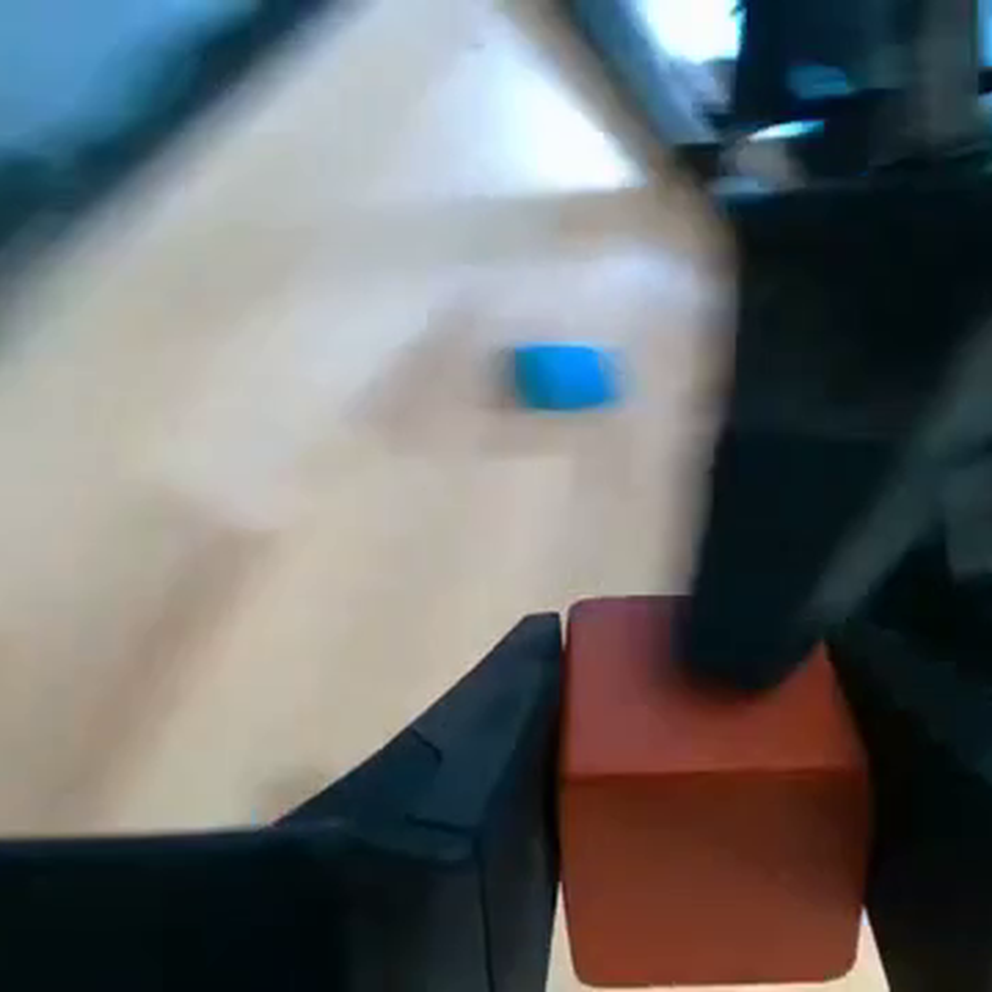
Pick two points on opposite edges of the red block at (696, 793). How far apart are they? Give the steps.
Actual size ~ 2.9 cm
Edge pixels: (560, 793), (869, 793)
Size in the image = 869 - 560 = 309 px
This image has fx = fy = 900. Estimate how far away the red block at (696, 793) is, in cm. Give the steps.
Distance = focal length * actual size / size in the image = 900 * 2.9 / 309 = 8.4 cm
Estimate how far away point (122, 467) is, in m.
0.263
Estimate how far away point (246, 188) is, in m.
0.328
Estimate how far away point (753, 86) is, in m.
0.141
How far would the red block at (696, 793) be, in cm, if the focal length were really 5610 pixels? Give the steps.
Distance = focal length * actual size / size in the image = 5610 * 2.9 / 309 = 52.7 cm
